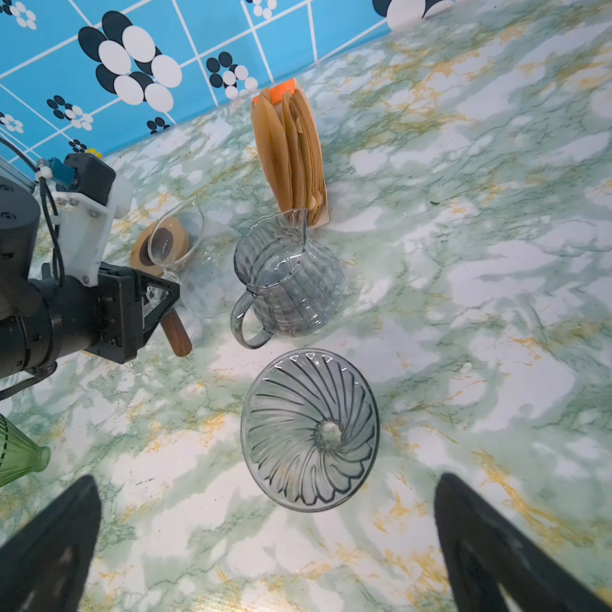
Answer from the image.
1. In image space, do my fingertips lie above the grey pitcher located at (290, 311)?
no
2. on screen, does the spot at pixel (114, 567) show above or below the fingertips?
below
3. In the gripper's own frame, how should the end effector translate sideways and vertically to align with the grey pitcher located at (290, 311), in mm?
28 mm to the right, 76 mm down
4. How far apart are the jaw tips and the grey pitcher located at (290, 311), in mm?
249 mm
